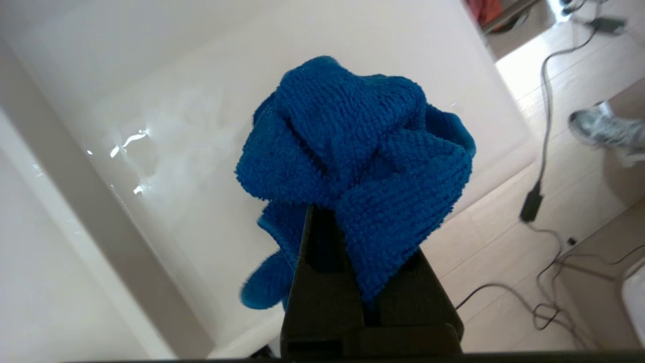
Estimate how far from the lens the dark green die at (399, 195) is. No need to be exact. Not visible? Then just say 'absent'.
absent
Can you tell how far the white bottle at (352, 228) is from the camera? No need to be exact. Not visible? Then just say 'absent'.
absent
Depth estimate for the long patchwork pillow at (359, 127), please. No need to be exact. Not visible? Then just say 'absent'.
absent
